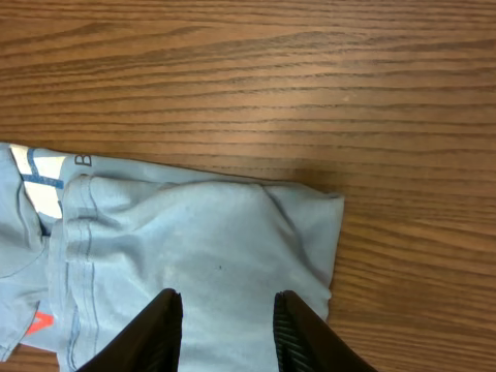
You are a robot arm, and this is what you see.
left or right of the gripper, the cloth located at (143, 226)? Answer in a sentence.

I'd say left.

How far must the jaws travel forward to reach the level of the cloth located at (143, 226), in centimetres? Round it. Tell me briefly.

The cloth located at (143, 226): 15 centimetres.

